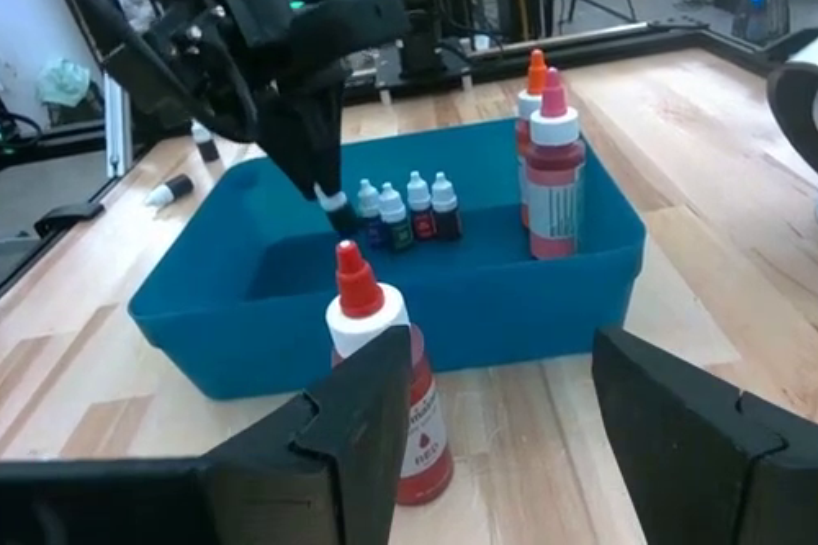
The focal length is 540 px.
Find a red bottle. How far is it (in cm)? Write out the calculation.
Location: (557, 151)
Endpoints: (527, 163), (584, 163)
Span in pixels = 584 - 527 = 57 px
Actual span ~ 3.3 cm
Depth = focal length * actual span / span in pixels = 540 * 3.3 / 57 = 31.3 cm
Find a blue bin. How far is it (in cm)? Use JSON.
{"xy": [251, 305], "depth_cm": 23.7}
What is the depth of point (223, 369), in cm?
26.5
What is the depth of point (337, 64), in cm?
30.7
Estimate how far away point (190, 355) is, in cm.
25.7
